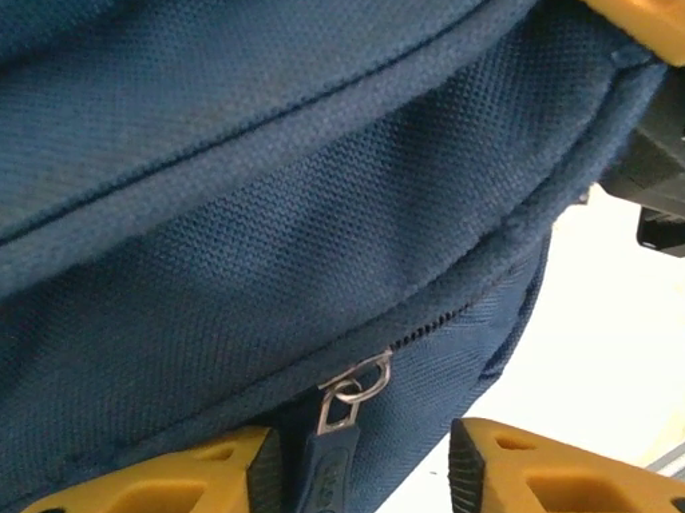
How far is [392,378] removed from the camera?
8.8 centimetres

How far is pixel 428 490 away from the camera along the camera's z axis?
0.260 metres

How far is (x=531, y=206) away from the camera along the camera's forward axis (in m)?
0.069

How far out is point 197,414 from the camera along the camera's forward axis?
7.7cm

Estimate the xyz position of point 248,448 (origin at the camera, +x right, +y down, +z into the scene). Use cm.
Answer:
(-1.4, 2.9, 8.0)

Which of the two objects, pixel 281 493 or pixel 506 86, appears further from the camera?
pixel 281 493

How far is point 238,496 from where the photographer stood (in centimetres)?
7.0

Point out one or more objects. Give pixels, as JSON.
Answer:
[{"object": "backpack", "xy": [202, 205]}, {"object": "small metal ring", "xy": [357, 380]}]

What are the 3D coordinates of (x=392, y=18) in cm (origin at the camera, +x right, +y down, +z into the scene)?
(0.5, -2.6, 5.6)

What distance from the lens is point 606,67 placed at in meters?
0.063

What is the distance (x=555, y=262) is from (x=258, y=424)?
288 mm

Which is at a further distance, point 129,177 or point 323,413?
point 323,413

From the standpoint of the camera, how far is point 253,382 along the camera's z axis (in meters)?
0.076

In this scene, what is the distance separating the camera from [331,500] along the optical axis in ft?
0.314

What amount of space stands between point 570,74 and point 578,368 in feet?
1.005

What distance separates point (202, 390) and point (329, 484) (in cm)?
3.3

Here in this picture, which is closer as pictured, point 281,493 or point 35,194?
point 35,194

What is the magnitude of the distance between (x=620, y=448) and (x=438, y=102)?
353 mm
